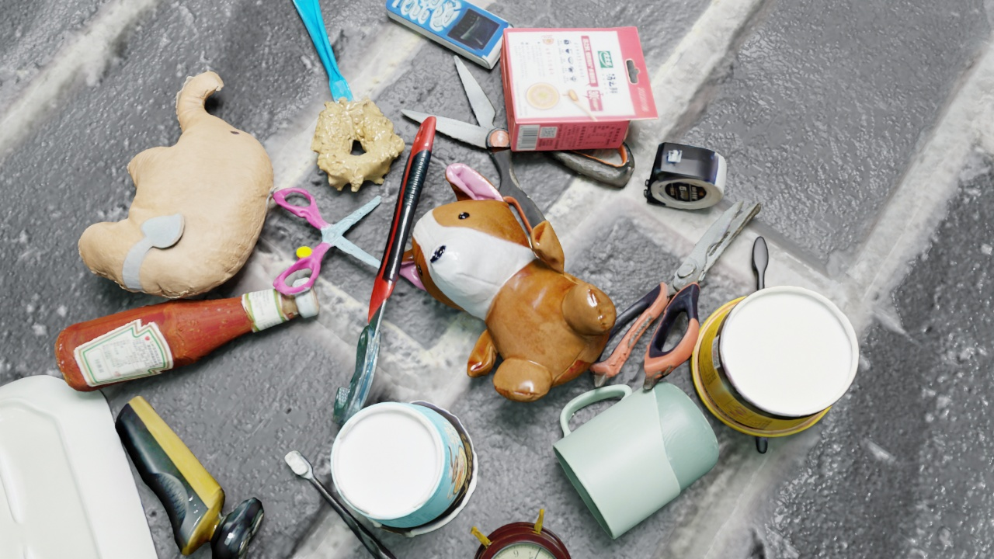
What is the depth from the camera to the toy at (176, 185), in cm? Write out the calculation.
Edges: (220, 77), (92, 271)
Actual span across the line of sight ≈ 20.5 cm
Span in the image = √((220 − 92)² + (271 − 77)²) = 232 px
Focal length ≈ 710 px
Depth = focal length × actual span / span in the image = 710 × 20.5 / 232 = 62.7 cm
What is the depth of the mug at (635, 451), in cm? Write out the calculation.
Edges: (571, 484), (694, 403)
Actual span across the line of sight ≈ 11.7 cm
Span in the image = √((694 − 571)² + (484 − 403)²) = 147 px
Depth = focal length × actual span / span in the image = 710 × 11.7 / 147 = 56.5 cm
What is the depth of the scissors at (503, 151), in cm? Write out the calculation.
Edges: (457, 56), (600, 181)
Actual span across the line of sight ≈ 17.6 cm
Span in the image = √((600 − 457)² + (181 − 56)²) = 190 px
Depth = focal length × actual span / span in the image = 710 × 17.6 / 190 = 65.8 cm
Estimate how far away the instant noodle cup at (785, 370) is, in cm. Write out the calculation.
Edges: (691, 361), (858, 361)
Actual span across the line of sight ≈ 12.9 cm
Span in the image = 858 − 691 = 167 px
Depth = focal length × actual span / span in the image = 710 × 12.9 / 167 = 54.8 cm
